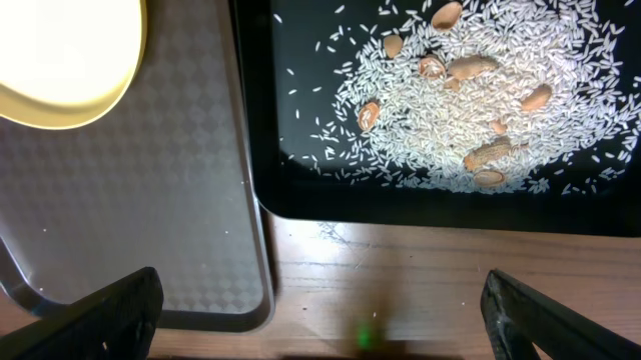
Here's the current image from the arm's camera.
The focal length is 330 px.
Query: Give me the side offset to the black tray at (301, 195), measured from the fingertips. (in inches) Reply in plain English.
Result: The left-right offset of the black tray at (301, 195) with respect to the end effector is 0.5 inches to the left.
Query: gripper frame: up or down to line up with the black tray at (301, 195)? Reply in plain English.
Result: For pointing at the black tray at (301, 195), the required vertical shift in the gripper's frame is down.
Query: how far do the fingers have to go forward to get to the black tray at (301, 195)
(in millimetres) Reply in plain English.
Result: To be level with the black tray at (301, 195), the gripper must still advance 155 millimetres.
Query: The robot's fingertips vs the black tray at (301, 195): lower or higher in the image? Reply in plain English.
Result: In the image, the robot's fingertips appear lower than the black tray at (301, 195).
